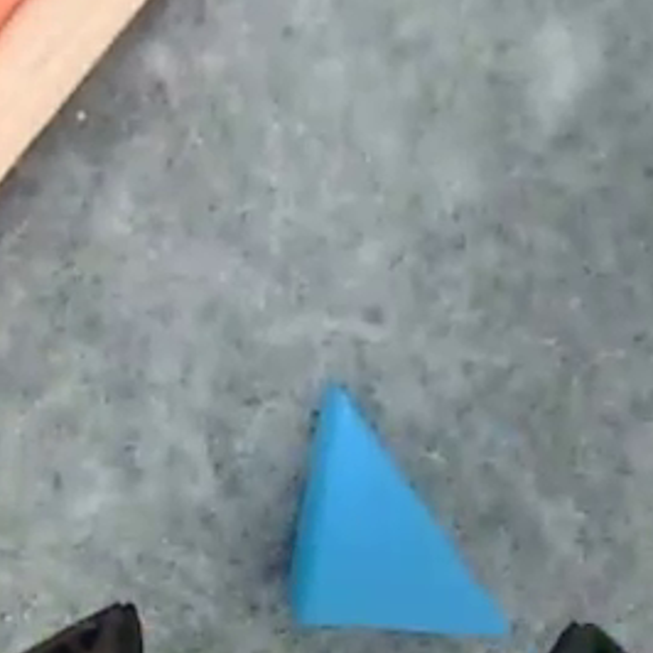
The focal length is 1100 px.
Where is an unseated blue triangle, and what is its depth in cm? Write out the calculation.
Location: (376, 563)
Edge pixels: (293, 599), (423, 506)
Size in pixels = sqrt((423 - 293)^2 + (599 - 506)^2) = 160 px
True size ≈ 2.3 cm
Depth = focal length * true size / size in pixels = 1100 * 2.3 / 160 = 15.8 cm
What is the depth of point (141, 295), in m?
0.148
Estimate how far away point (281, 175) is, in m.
0.147
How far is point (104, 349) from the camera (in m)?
0.149
